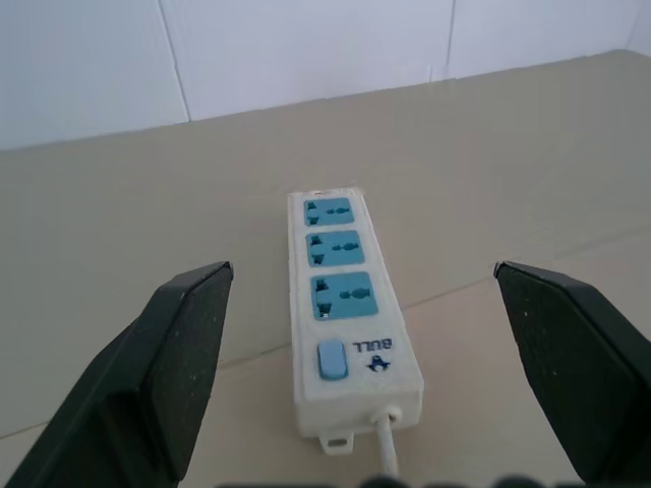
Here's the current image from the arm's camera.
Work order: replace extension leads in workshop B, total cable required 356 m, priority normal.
Estimate how far the surface at (x=346, y=383) lies from the power strip near (x=346, y=316) in the physical scene. Give it in cm.

Roughly 3.7 centimetres.

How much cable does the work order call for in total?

356 m

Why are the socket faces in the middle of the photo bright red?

They aren't red; the socket faces are blue.

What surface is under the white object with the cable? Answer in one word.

Floor

Is distance camera to the surface at (x=346, y=383) smaller than 7 centimetres?

no

i need the depth for the power strip near (x=346, y=316)
Give it in cm.

Approximately 19.2 centimetres.

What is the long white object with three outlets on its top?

It is a power strip.

